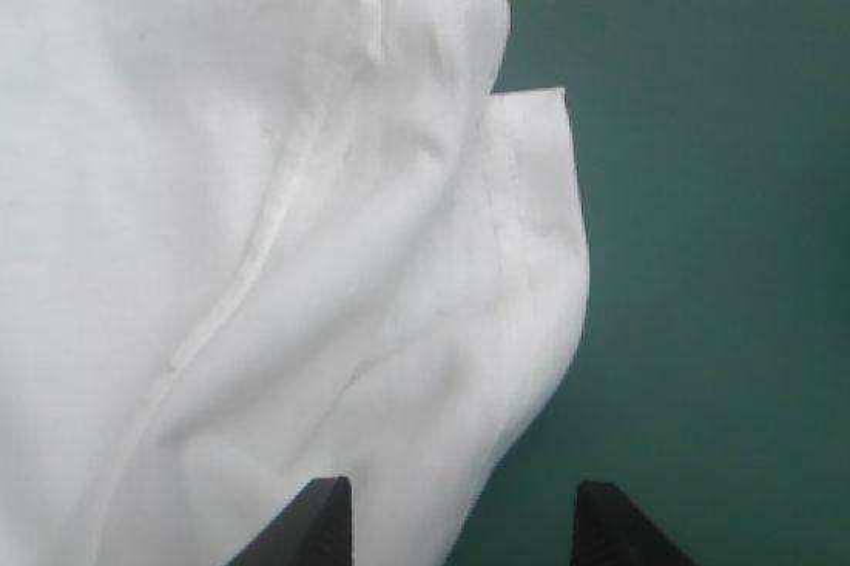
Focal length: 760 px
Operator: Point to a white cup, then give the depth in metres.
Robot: I don't see a white cup.
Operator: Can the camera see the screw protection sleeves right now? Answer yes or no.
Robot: No
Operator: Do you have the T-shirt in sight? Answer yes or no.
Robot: Yes
